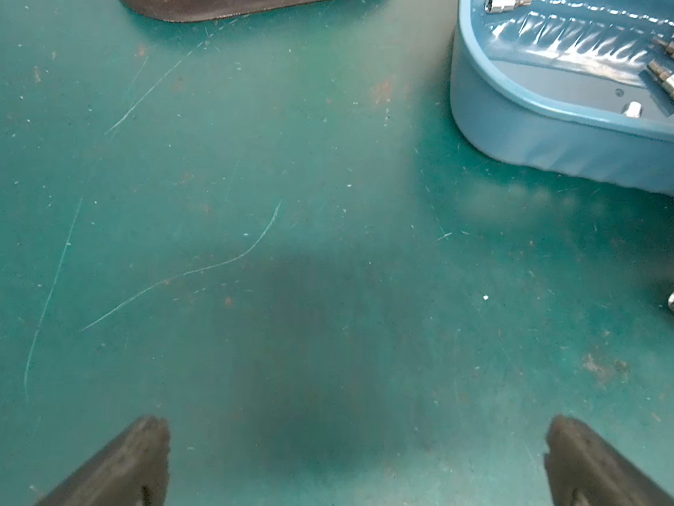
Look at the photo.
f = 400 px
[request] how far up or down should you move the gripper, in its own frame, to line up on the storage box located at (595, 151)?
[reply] It's 2.8 cm up.
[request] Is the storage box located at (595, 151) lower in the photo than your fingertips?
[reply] No.
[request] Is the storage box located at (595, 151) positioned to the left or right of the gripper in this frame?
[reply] Right, as far as I can tell.
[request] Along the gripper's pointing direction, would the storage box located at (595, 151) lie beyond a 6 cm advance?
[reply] yes
